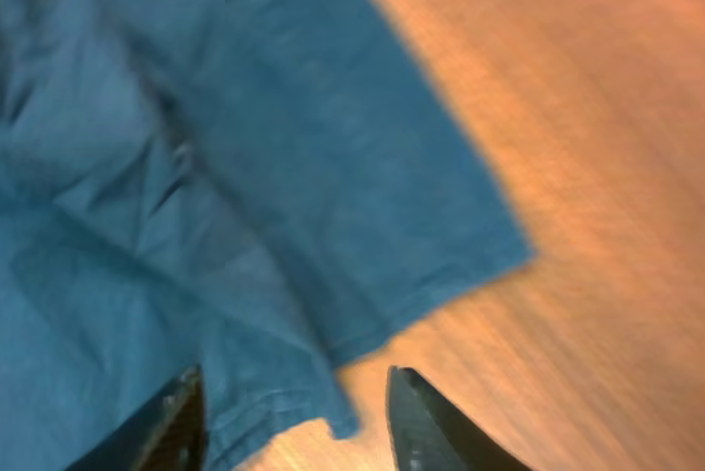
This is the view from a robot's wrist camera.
<question>gripper pushed 9 inches where it points... still short of the blue fabric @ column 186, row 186?</question>
<answer>No</answer>
<question>Left or right of the claw is the blue fabric?</question>
<answer>Left</answer>
